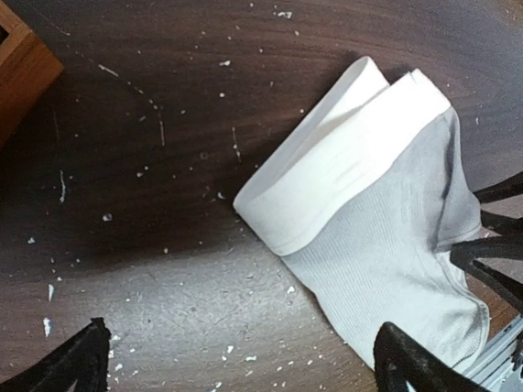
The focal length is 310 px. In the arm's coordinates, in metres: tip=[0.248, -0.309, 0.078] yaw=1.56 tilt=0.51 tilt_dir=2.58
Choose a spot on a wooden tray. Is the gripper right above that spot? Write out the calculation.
Wooden tray: pixel (21, 68)
Spot straight below the gripper: (207, 283)
Offset right in the picture ~ -0.085 m
Offset up in the picture ~ 0.101 m
Picture right, in the arm's axes = (cos(yaw), sin(yaw)) = (cos(1.56), sin(1.56)) = (0.011, 1.000)
Picture up, in the arm's axes = (-sin(yaw), cos(yaw)) = (-1.000, 0.011)
Move = offset right * picture right + offset up * picture up = -0.085 * (0.011, 1.000) + 0.101 * (-1.000, 0.011) = (-0.102, -0.084) m
Goal = tip + move = (0.248, -0.309) + (-0.102, -0.084) = (0.146, -0.393) m
Length of the move = sqrt((-0.102)**2 + (-0.084)**2) = 0.132 m
Lined up (within 0.02 m)? 0.132 >= 0.02, so no
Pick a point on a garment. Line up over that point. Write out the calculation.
Garment: pixel (363, 201)
Spot straight below the gripper: (207, 283)
Offset right in the picture ~ 0.089 m
Offset up in the picture ~ 0.043 m
Picture right, in the arm's axes = (cos(yaw), sin(yaw)) = (cos(1.56), sin(1.56)) = (0.011, 1.000)
Picture up, in the arm's axes = (-sin(yaw), cos(yaw)) = (-1.000, 0.011)
Move = offset right * picture right + offset up * picture up = 0.089 * (0.011, 1.000) + 0.043 * (-1.000, 0.011) = (-0.042, 0.089) m
Goal = tip + move = (0.248, -0.309) + (-0.042, 0.089) = (0.206, -0.220) m
Length of the move = sqrt((-0.042)**2 + 0.089**2) = 0.098 m
Lined up already (within 0.02 m)? 0.098 >= 0.02, so no
